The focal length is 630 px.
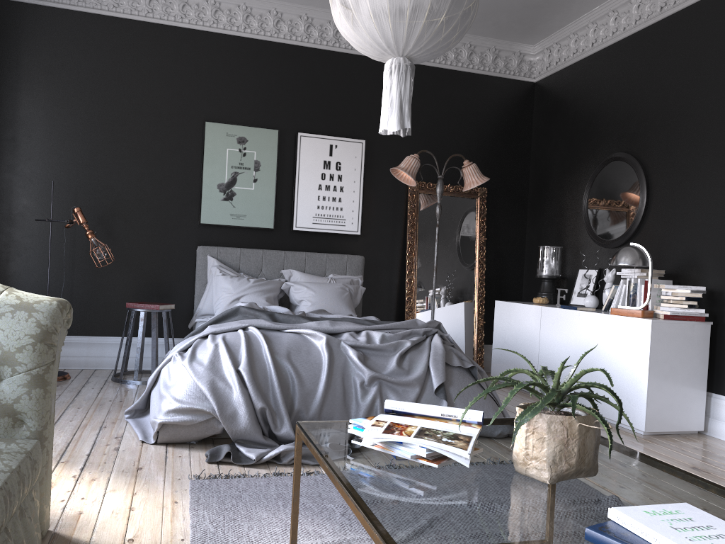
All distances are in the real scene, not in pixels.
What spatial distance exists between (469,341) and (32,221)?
4.77 m

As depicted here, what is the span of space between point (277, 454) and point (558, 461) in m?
2.14

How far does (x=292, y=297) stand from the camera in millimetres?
6307

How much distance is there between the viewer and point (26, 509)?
7.17ft

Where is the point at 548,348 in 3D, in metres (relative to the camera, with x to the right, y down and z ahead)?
(1.76, 0.60, 5.94)

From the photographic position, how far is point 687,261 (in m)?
5.21

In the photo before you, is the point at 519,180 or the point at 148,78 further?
the point at 519,180

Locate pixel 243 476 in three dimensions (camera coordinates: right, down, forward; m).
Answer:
(-0.63, 1.01, 3.32)

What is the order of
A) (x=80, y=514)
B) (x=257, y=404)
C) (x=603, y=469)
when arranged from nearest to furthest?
(x=603, y=469)
(x=80, y=514)
(x=257, y=404)

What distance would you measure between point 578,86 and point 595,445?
19.3ft

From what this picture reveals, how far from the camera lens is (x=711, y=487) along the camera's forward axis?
1.79 metres

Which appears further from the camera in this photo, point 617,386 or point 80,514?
point 617,386

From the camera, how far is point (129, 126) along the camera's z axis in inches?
249

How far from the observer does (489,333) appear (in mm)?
7552

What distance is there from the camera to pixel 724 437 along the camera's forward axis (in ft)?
15.5

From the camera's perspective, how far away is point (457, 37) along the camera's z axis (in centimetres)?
323

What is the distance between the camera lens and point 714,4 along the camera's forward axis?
5062 millimetres

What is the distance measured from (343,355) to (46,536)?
7.03 feet

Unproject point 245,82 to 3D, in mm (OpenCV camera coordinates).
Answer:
(-1238, -2134, 6634)

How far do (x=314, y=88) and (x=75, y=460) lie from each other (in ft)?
15.4

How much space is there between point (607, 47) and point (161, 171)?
185 inches

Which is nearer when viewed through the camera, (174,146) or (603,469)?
(603,469)

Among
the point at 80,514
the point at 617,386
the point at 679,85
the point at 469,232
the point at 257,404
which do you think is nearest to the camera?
the point at 80,514
